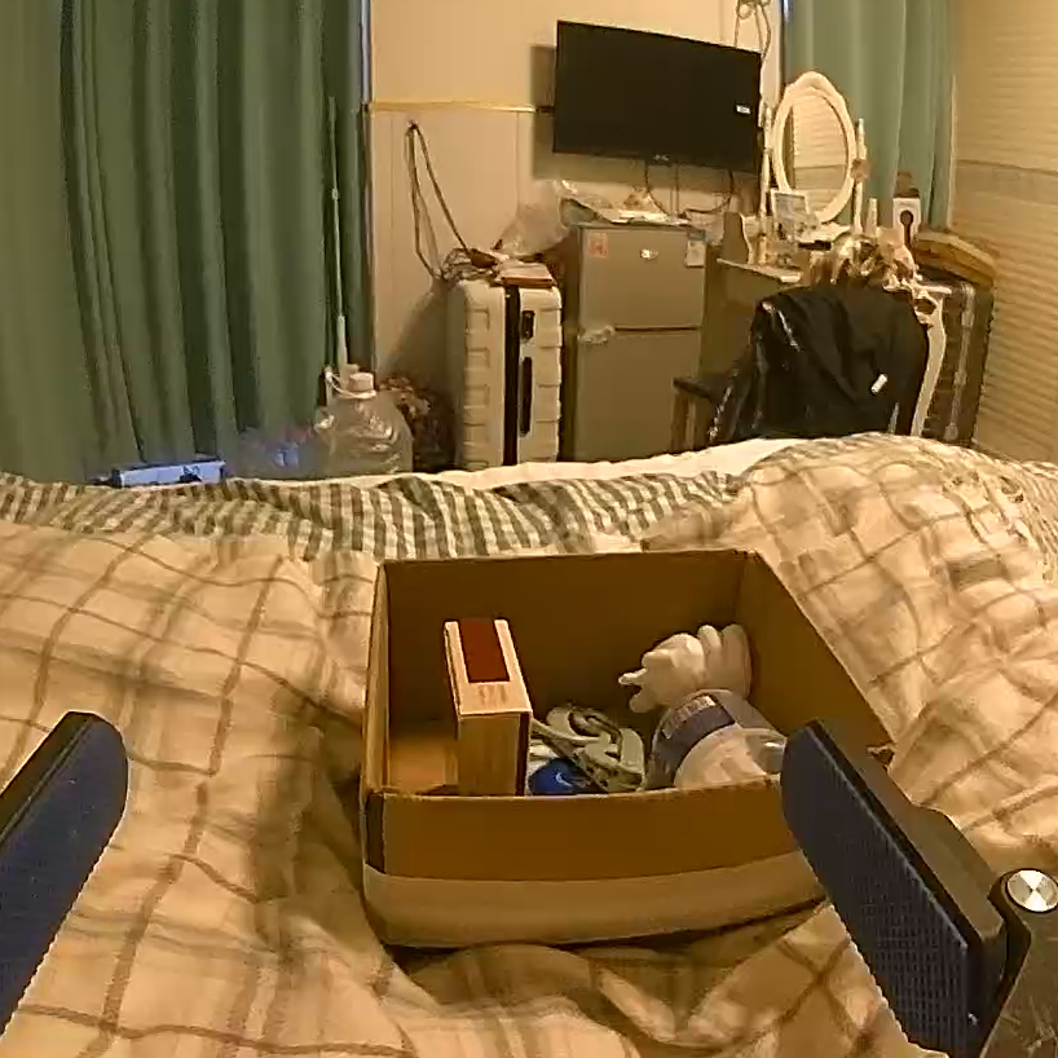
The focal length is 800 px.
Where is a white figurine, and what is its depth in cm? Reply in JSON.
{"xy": [709, 657], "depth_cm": 42.2}
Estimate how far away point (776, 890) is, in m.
0.295
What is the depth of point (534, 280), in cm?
208.7
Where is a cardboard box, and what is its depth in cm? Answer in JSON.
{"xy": [665, 862], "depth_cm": 27.7}
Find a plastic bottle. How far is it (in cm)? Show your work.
Position in the image: (364, 435)
Opposite edges: (314, 422), (403, 417)
Apparent size = sqrt((403 - 314)^2 + (422 - 417)^2) = 89 px
True size ≈ 22.4 cm
Distance from the camera = focal length * true size / apparent size = 800 * 22.4 / 89 = 201.3 cm
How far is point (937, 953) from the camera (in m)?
0.064
